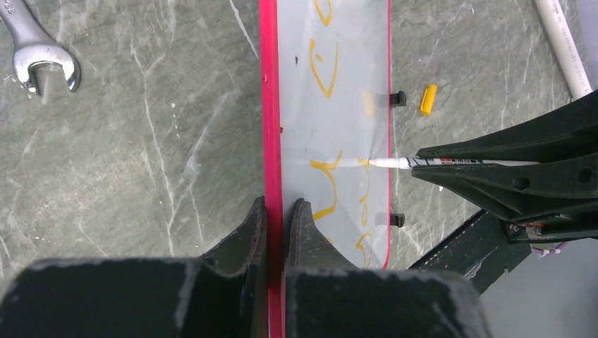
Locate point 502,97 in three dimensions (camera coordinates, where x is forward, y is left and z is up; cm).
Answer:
(47.8, -32.4, 11.7)

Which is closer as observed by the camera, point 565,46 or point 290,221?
point 290,221

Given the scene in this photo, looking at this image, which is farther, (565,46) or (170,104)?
(565,46)

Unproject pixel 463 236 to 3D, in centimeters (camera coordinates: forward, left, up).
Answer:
(46.0, -25.2, -9.9)

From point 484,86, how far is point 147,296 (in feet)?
1.78

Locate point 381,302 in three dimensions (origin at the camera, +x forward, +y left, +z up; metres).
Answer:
(0.031, -0.009, -0.014)

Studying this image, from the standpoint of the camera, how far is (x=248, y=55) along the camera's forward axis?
319 millimetres

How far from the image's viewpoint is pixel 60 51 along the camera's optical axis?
252 millimetres

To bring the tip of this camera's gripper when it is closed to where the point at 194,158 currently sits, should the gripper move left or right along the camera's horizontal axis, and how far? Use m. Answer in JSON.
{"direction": "left", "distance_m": 0.097}

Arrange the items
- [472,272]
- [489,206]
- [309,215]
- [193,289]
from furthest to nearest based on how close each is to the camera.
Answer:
[472,272] → [489,206] → [309,215] → [193,289]

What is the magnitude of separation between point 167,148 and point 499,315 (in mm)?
576

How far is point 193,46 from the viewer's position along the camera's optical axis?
0.30 m

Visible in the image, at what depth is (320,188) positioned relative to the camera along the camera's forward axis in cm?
16.9

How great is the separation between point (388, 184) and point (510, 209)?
5.77 inches

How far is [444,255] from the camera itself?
0.45 meters

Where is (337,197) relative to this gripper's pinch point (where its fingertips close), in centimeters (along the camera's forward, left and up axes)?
(4.7, -3.1, 0.0)

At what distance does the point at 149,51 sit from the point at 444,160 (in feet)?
0.91

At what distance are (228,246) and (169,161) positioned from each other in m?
0.23

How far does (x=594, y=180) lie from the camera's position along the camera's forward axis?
14.5cm

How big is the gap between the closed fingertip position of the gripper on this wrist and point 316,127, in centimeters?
4.6

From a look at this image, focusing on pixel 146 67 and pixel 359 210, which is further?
pixel 146 67

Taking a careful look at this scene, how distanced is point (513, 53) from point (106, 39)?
56.4 centimetres

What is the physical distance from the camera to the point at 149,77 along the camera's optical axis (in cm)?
28.4

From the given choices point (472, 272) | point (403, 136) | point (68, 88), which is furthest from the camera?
point (472, 272)

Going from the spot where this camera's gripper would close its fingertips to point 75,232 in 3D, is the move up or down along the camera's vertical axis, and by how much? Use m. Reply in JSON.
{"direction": "down", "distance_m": 0.038}

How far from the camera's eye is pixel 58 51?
251 mm

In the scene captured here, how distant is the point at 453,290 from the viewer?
0.03 m
